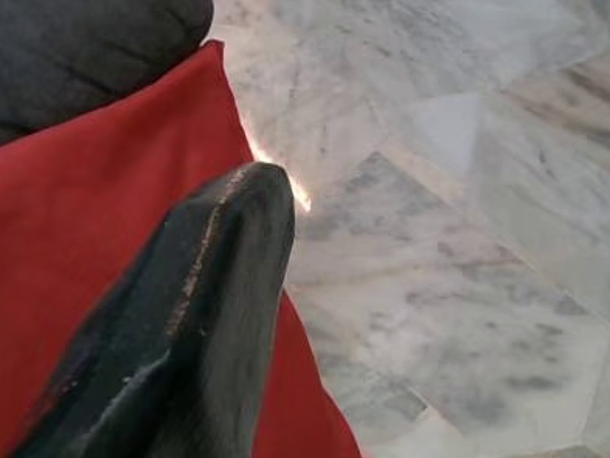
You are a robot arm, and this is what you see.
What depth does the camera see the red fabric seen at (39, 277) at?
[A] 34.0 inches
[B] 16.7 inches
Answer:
B
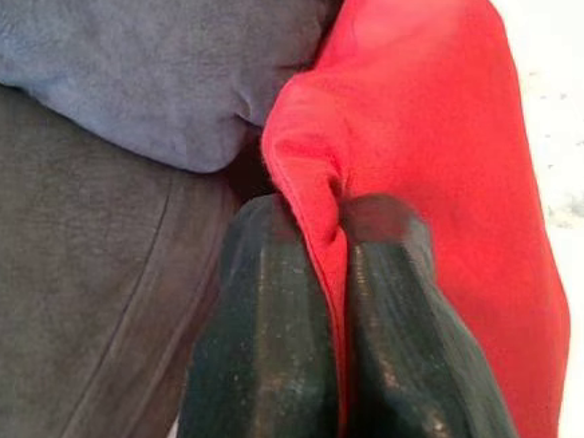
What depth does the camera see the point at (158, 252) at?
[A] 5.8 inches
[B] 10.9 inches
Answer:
B
